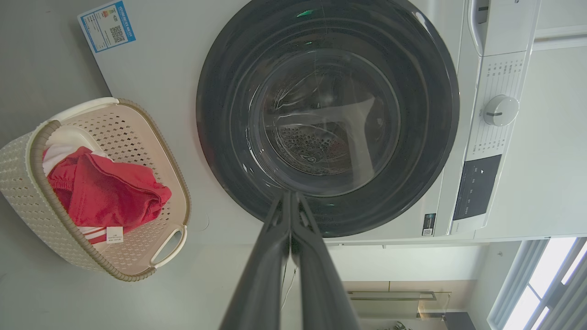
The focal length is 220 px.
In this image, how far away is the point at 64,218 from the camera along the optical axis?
0.248 meters

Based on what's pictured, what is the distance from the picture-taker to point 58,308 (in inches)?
13.58

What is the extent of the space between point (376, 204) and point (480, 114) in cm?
23.7

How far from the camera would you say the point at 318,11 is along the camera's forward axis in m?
0.330

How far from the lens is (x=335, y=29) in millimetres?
347

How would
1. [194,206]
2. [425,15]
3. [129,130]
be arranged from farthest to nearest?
[194,206]
[129,130]
[425,15]

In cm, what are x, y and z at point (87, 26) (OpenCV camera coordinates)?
(-38.4, -28.2, 38.3)

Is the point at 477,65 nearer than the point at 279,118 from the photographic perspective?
Yes

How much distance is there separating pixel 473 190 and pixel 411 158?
15.8 centimetres

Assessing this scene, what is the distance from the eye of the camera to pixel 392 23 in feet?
1.069

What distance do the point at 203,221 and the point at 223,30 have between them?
42.2 centimetres

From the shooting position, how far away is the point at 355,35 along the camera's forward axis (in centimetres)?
34.9

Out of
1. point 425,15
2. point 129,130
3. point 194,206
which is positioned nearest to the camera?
point 425,15

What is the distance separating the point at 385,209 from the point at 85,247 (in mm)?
481

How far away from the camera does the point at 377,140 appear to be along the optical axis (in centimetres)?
44.1

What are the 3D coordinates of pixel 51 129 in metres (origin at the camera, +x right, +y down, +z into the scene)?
(-0.280, -0.057, 0.240)

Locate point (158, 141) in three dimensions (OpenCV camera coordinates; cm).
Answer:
(-26.2, -7.1, 42.1)

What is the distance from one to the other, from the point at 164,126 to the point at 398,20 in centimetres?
46.0

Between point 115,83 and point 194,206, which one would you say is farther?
point 194,206

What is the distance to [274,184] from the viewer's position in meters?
0.488

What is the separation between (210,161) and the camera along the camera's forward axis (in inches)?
17.21

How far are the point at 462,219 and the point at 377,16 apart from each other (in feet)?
1.436

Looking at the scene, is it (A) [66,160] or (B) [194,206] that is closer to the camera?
(A) [66,160]
